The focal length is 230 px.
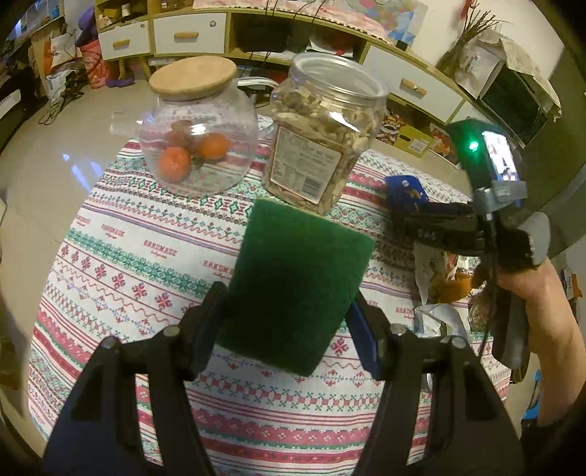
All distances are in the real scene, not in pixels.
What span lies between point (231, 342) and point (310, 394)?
11.9 centimetres

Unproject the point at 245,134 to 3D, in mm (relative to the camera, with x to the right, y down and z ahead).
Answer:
(-36, -92, 201)

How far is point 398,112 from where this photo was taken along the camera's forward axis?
80.9cm

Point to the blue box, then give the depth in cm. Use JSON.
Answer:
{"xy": [405, 190], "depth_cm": 25.0}

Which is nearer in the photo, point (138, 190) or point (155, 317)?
point (155, 317)

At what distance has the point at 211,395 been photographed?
0.485 feet

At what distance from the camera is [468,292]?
0.21 meters

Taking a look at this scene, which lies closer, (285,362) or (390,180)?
(285,362)

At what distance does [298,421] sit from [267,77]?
1.00 m

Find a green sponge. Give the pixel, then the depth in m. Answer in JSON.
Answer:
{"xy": [296, 289], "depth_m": 0.095}

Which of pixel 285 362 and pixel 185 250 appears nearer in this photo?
pixel 285 362

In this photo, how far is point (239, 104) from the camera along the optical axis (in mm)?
183

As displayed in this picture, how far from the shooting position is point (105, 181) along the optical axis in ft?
0.75

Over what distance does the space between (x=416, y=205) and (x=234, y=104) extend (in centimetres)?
22.7

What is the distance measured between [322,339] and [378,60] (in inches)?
36.27

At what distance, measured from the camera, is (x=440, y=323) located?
0.592 feet

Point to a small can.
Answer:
(476, 318)

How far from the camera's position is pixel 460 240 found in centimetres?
12.8

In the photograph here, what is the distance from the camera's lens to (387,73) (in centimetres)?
64.4

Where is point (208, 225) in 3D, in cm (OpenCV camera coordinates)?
(-7.6, -0.5, 22.0)
